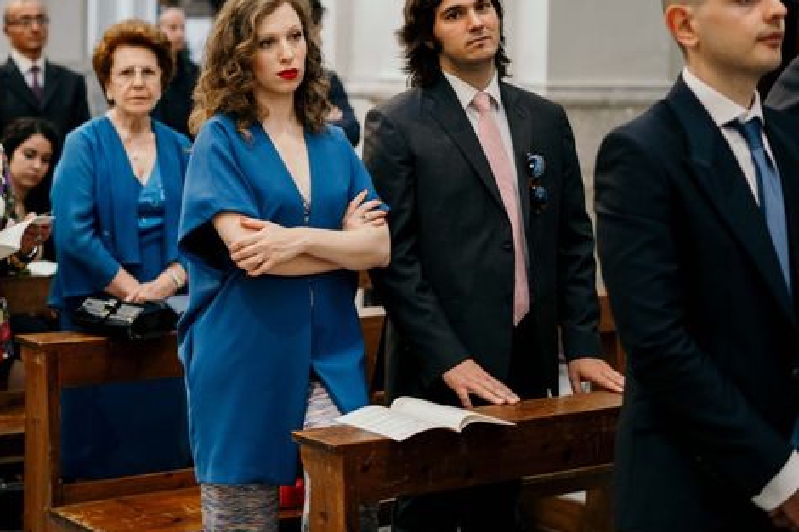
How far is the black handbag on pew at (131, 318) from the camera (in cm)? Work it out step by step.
Opposite edges: (72, 315), (176, 322)
Physical size ≈ 32.1 cm
Apparent size = √((176 - 72)² + (322 - 315)²) = 104 px
Focal length ≈ 1740 px
Depth = focal length × physical size / apparent size = 1740 × 32.1 / 104 = 537.1 cm
